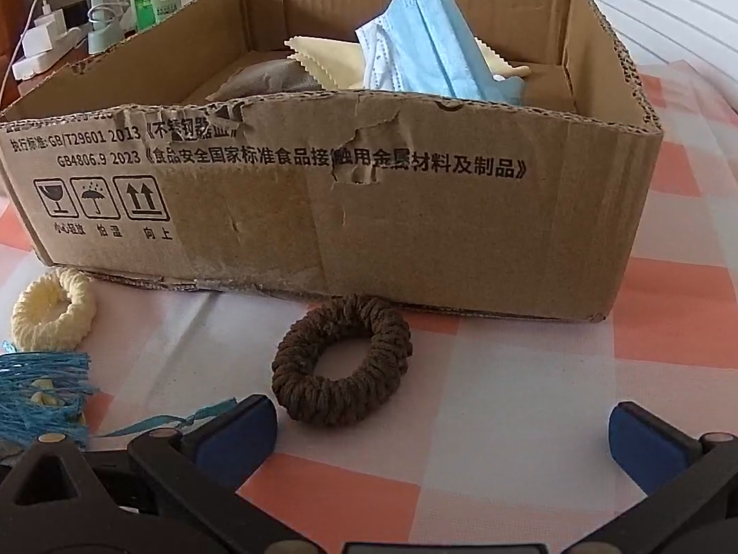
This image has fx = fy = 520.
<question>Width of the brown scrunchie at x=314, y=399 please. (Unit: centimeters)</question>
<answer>About 4.8 cm</answer>
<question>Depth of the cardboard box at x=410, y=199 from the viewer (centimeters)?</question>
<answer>About 14.7 cm</answer>
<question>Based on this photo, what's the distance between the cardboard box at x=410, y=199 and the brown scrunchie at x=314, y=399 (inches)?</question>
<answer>About 2.5 in</answer>
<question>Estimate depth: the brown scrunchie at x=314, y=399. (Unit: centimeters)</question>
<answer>About 14.6 cm</answer>
